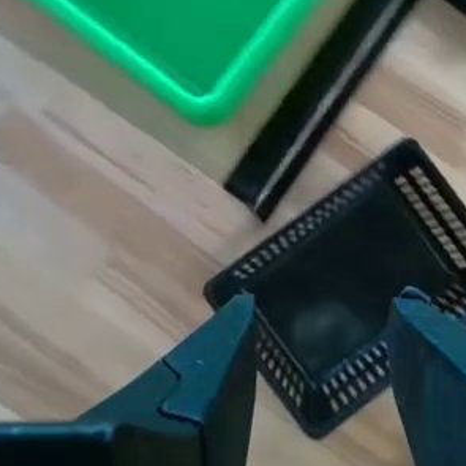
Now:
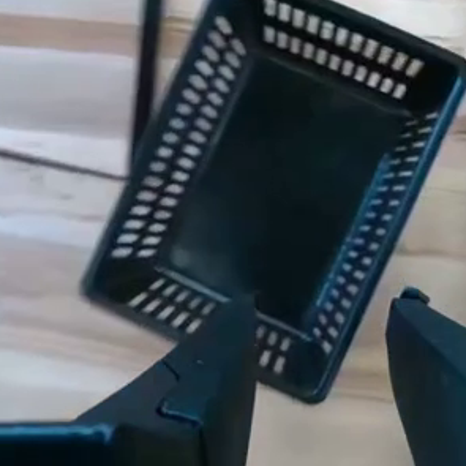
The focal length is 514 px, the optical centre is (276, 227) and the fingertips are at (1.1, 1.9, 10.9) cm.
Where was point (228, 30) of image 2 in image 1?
[381, 168]
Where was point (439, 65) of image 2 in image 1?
out of view
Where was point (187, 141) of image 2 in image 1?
[313, 221]
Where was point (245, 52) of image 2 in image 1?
[378, 181]
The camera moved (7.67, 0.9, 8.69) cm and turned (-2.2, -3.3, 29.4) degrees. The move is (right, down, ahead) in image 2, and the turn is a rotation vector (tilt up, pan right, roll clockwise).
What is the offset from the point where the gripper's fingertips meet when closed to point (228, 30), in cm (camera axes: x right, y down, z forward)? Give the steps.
Same point in image 1: (381, 168)
Lens distortion: small
Corrected for the turn = (381, 168) rotated by (2.2, 3.3, -29.4) degrees = (363, 96)
Shift in x = 363 − 228 = 135 px
Pixels from centre = 363 − 276 = 87 px
Depth = (focal length × move right − pixels from centre × move ahead) ÷ shift = (514 × 7.67 − 87 × 8.69) ÷ 135 = (3942.38 − 756.03) ÷ 135 = 3186.35 ÷ 135 = 23.6 cm
Right of the camera = (x − centre x) × depth ÷ focal length = (228 − 276) × 23.6 ÷ 514 = -2.2 cm
Down from the camera = (y − centre y) × depth ÷ focal length = (30 − 227) × 23.6 ÷ 514 = -9.0 cm
From the fingertips = (right, down, depth) − fingertips = (-2.2, -9.0, 23.6) − (1.1, 1.9, 10.9) = (-3.3, -10.9, 12.7) cm
Between the fingers? no
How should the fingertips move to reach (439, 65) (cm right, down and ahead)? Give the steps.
Same point in image 1: out of view, so can't triangulate
Estimated depth ≈ 21.5 cm
Right of the camera = (x − centre x) × depth ÷ focal length = (439 − 276) × 21.5 ÷ 514 = 6.8 cm
Down from the camera = (y − centre y) × depth ÷ focal length = (65 − 227) × 21.5 ÷ 514 = -6.8 cm
From the fingertips = (right, down, depth) − fingertips = (6.8, -6.8, 21.5) − (1.1, 1.9, 10.9) = (5.7, -8.7, 10.6) cm
Between the fingers? no
